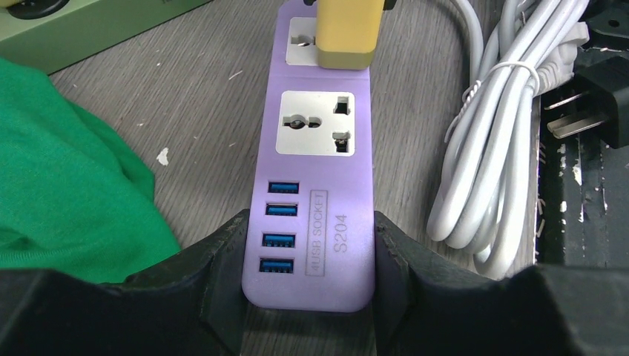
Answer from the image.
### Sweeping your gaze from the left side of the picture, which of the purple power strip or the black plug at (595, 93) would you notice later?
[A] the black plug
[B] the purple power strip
[A]

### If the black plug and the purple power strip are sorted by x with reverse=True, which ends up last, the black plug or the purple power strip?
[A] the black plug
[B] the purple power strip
[B]

